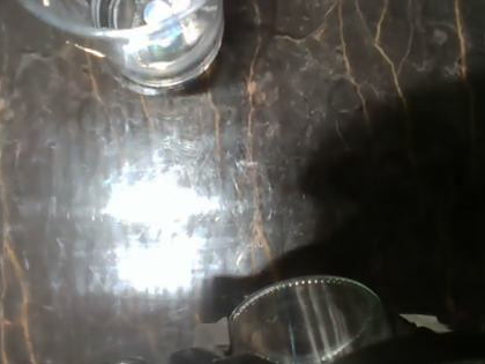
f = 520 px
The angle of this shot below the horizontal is 87 degrees.
